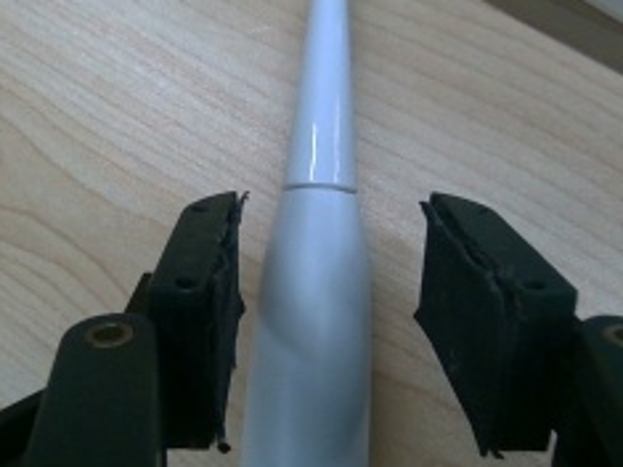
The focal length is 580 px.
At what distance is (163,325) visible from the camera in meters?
0.072

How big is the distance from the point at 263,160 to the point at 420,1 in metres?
0.055

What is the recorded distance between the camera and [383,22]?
0.454 feet

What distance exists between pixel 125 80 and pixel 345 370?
9.0cm

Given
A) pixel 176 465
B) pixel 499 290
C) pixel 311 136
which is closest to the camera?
pixel 499 290

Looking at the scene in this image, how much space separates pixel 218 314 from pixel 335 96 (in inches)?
1.72

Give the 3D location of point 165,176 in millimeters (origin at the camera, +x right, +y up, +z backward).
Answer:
(-35, 14, -135)

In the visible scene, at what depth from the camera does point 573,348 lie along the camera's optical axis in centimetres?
7.0

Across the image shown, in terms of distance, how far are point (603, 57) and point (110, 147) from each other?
119 mm

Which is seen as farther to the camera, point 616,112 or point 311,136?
point 616,112

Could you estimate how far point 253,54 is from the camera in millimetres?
138

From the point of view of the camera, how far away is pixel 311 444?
0.290 ft

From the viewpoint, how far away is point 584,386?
0.217 feet

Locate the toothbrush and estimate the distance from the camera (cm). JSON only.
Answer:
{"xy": [322, 133], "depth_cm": 9.7}

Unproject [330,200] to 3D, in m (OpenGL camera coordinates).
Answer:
(0.003, 0.006, -0.095)

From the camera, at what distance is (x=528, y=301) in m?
0.070

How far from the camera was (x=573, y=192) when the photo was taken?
0.134m

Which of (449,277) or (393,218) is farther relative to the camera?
(393,218)
